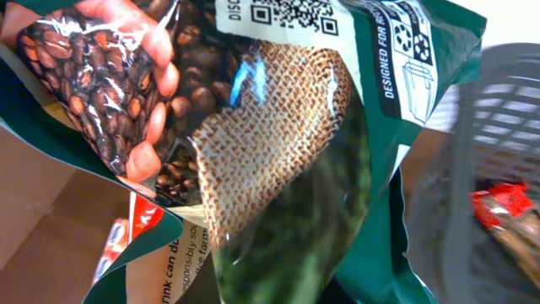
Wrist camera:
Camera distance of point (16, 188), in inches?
Point (16, 188) sits about 19.0 in away.
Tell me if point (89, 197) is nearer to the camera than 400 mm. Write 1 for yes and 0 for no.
0
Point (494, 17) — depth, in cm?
Roughly 33.9 cm.
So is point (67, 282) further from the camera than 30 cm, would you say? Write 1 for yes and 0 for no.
1
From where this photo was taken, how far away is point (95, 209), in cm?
Close to 54.2 cm.
